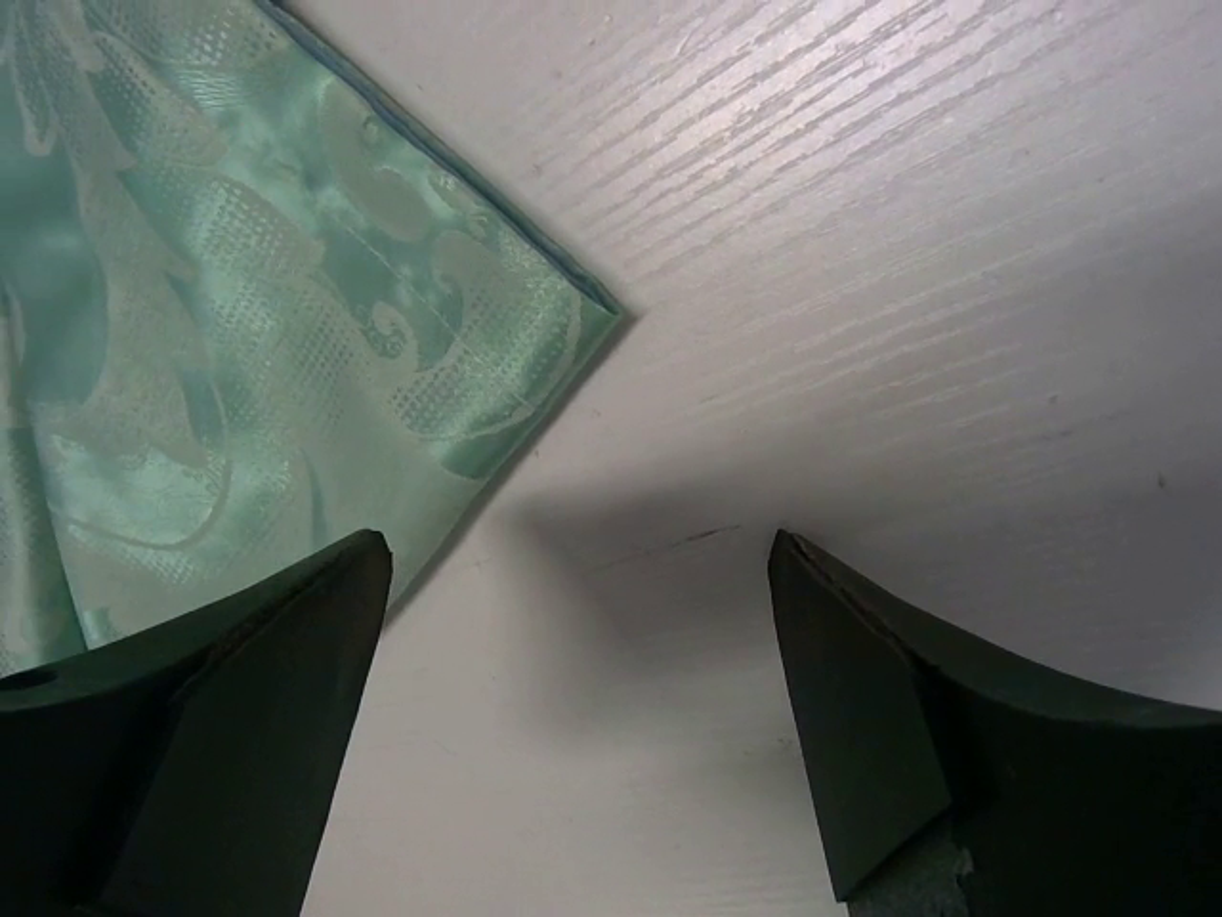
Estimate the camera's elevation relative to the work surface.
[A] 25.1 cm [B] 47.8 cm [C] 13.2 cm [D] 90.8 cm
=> [C] 13.2 cm
